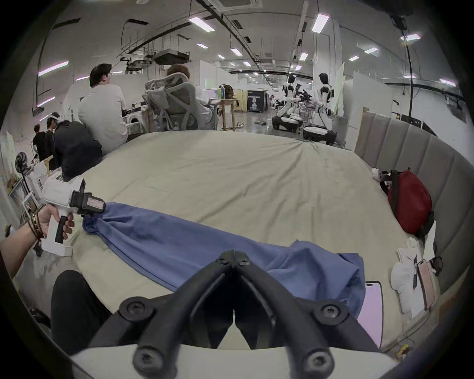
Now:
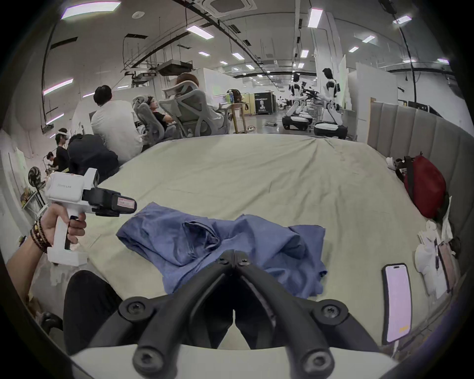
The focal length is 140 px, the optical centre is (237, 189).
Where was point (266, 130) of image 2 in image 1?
[254, 128]
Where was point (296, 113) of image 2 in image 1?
[287, 114]
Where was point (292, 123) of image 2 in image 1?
[282, 124]
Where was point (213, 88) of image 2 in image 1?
[206, 81]
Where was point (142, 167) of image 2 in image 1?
[124, 159]
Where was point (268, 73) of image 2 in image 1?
[264, 72]
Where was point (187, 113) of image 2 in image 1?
[175, 105]
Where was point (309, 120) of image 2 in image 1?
[299, 122]
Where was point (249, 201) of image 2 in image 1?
[222, 205]
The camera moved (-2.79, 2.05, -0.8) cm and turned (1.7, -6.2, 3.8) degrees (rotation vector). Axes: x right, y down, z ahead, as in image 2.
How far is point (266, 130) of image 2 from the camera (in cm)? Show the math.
Same point in image 1: (254, 128)
Lens distortion: small
Corrected for the turn = (254, 128) rotated by (-1.7, 6.2, -3.8) degrees = (265, 130)
Parallax in x = 265 − 266 = -1 px, too small to triangulate
Depth ≈ 347.9 cm
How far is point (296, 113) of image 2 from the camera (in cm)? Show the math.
Same point in image 1: (287, 114)
Lens distortion: too large to triangulate
Depth ≈ 330.1 cm
